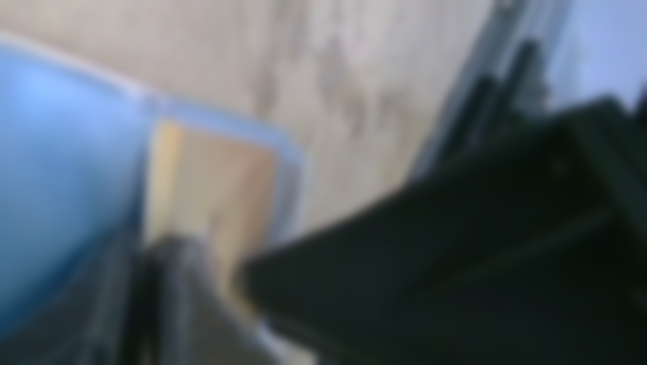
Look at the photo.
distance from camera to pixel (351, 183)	28.2 centimeters
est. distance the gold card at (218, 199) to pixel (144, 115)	3.6 centimeters
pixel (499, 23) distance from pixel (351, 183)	23.5 centimeters
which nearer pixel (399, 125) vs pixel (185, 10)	pixel (185, 10)
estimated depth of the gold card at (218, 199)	17.5 centimeters
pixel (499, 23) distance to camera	46.9 centimeters
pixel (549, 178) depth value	15.9 centimeters
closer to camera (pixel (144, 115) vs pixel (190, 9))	pixel (144, 115)
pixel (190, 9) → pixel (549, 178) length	9.3 centimeters
